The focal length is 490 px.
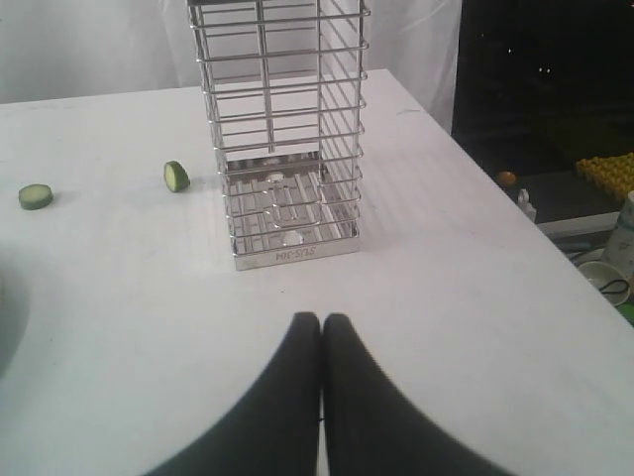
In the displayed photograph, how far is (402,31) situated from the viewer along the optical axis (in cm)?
77.7

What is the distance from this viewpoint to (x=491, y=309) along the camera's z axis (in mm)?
351

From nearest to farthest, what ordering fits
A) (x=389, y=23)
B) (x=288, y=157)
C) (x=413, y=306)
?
(x=413, y=306) → (x=288, y=157) → (x=389, y=23)

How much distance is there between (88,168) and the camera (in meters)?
0.537

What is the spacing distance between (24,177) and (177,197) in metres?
0.180

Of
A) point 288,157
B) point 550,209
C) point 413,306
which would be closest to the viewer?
point 413,306

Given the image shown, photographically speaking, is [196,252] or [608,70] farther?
[608,70]

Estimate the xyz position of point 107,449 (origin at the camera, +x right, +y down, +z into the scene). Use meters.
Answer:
(-0.116, 0.131, 0.275)

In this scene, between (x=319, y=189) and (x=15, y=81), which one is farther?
(x=15, y=81)

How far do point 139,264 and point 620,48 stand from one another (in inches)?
72.76

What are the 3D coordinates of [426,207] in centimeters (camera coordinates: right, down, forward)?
(10.4, -0.6, 45.7)

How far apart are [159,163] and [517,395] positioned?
1.372 ft

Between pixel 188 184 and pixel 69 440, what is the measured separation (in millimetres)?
270

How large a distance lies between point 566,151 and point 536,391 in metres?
1.611

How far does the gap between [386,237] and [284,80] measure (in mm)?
405

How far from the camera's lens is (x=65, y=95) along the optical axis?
2.441 feet

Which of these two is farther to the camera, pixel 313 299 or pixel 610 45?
pixel 610 45

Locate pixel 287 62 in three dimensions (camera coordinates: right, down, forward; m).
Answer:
(-0.045, -0.245, 0.793)

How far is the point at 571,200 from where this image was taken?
4.805 feet

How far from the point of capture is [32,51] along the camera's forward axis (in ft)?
2.289

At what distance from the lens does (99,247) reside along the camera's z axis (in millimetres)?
423

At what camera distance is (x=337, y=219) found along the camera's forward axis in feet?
1.435

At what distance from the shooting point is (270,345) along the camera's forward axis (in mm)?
331
